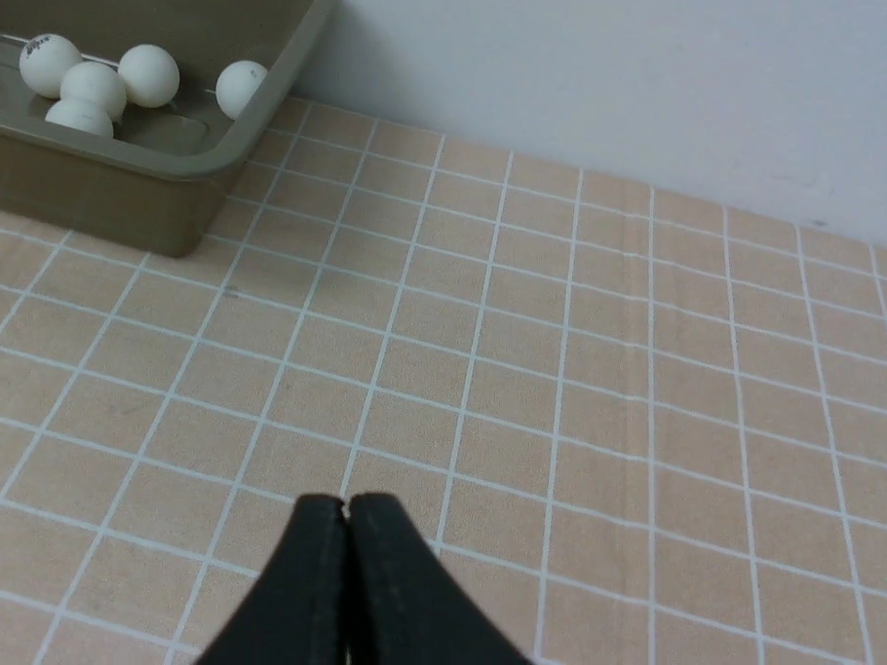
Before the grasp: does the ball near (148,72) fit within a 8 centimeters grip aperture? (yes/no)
yes
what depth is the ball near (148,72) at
56.7 centimeters
